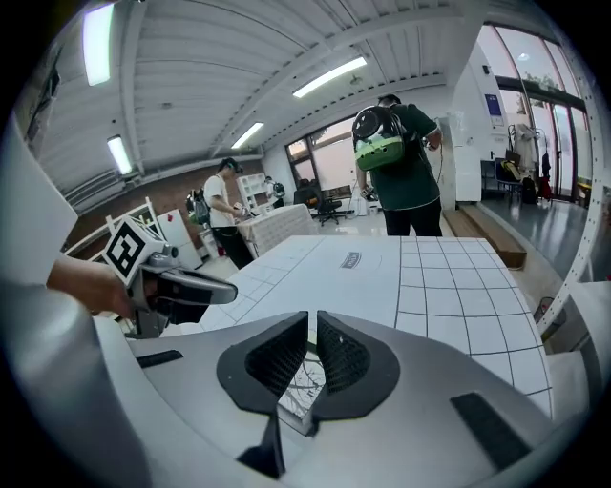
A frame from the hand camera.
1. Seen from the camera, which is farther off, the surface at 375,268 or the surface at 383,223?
the surface at 383,223
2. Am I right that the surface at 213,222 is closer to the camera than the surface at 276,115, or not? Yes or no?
yes
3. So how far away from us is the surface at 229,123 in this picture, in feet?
7.9ft
